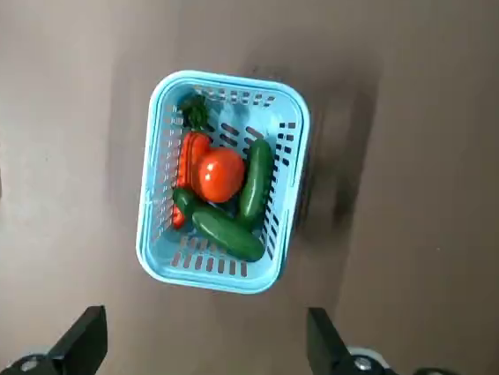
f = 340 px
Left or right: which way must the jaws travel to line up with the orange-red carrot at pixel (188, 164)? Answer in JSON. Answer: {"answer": "left"}
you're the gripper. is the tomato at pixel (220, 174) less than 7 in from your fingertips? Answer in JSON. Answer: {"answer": false}
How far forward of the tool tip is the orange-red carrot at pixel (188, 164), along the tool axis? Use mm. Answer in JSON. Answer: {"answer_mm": 395}
